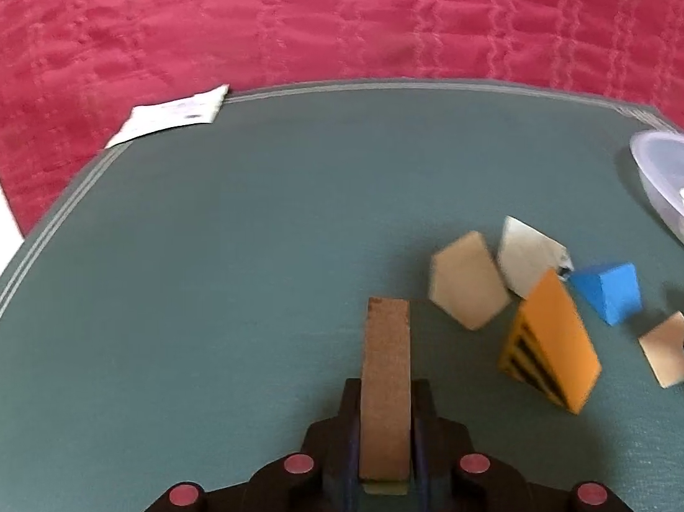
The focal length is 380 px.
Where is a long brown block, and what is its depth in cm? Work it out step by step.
Location: (385, 369)
Edges: (360, 396), (412, 396)
Apparent size = 412 − 360 = 52 px
True size ≈ 1.4 cm
Distance from the camera = focal length × true size ÷ apparent size = 380 × 1.4 ÷ 52 = 10.2 cm
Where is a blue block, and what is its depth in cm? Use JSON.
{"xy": [608, 289], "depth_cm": 16.6}
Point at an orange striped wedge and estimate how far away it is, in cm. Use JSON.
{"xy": [552, 350], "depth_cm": 12.9}
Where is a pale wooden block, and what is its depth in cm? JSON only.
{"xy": [665, 356], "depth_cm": 14.8}
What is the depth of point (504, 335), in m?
0.166
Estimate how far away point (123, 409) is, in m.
0.134
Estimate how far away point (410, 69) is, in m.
0.441
